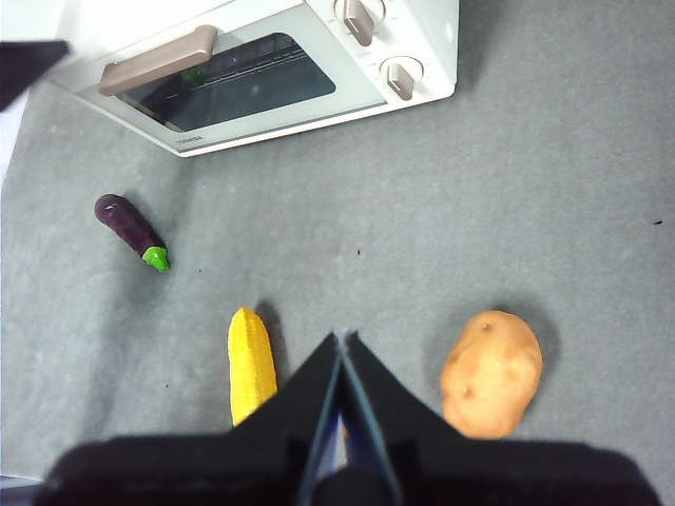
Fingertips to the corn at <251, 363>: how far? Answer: Approximately 0.342 metres.
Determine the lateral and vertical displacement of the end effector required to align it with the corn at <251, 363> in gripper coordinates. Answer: 0.089 metres to the left, 0.191 metres down.
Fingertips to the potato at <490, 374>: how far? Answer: Approximately 0.224 metres.
